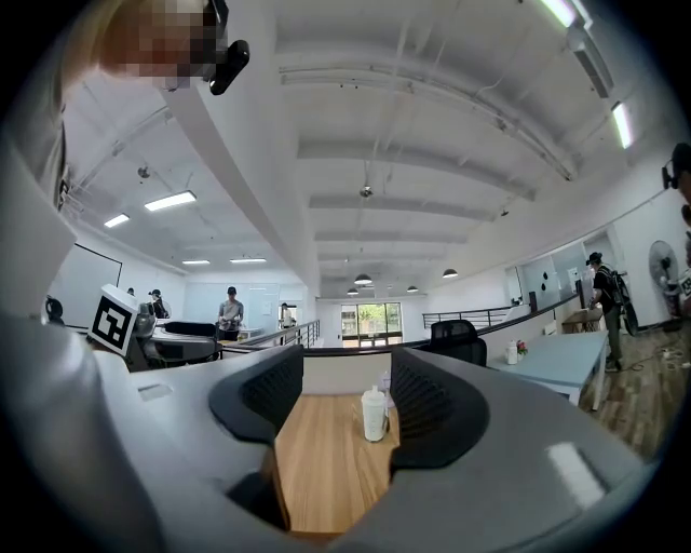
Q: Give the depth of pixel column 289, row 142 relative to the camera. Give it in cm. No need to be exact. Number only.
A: 189
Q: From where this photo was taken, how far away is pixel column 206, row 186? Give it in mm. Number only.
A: 2562
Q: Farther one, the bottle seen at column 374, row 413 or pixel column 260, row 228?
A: pixel column 260, row 228
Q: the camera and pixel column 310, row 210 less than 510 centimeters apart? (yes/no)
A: yes
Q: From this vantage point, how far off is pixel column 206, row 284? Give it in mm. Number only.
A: 5022
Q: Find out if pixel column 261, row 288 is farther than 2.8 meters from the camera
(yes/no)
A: yes
